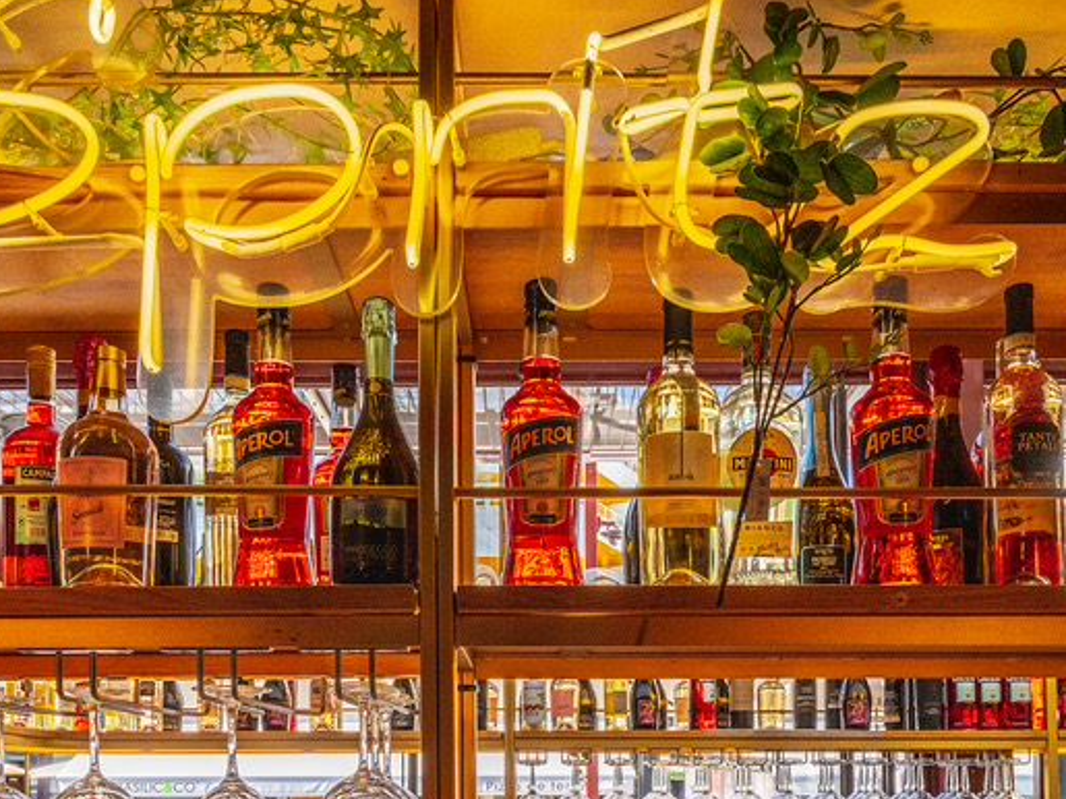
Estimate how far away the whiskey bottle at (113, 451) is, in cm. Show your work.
Opposite edges: (107, 344), (107, 585)
Physical span ~ 27.6 cm
Apparent span = 585 - 344 = 241 px
Focal length ~ 1330 px
Depth = focal length * physical span / apparent span = 1330 * 27.6 / 241 = 152.3 cm
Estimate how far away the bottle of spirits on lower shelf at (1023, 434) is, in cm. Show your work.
Opposite edges: (1020, 282), (1029, 583)
Physical span ~ 35.3 cm
Apparent span = sqrt((1029 - 1020)**2 + (583 - 282)**2) = 301 px
Depth = focal length * physical span / apparent span = 1330 * 35.3 / 301 = 156.0 cm
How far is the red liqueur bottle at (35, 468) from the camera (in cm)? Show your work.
Opposite edges: (29, 348), (32, 586)
Physical span ~ 29.8 cm
Apparent span = sqrt((32 - 29)**2 + (586 - 348)**2) = 238 px
Depth = focal length * physical span / apparent span = 1330 * 29.8 / 238 = 166.5 cm
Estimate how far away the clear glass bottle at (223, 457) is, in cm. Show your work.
Opposite edges: (233, 328), (214, 585)
Physical span ~ 33.0 cm
Apparent span = sqrt((233 - 214)**2 + (585 - 328)**2) = 258 px
Depth = focal length * physical span / apparent span = 1330 * 33.0 / 258 = 170.1 cm
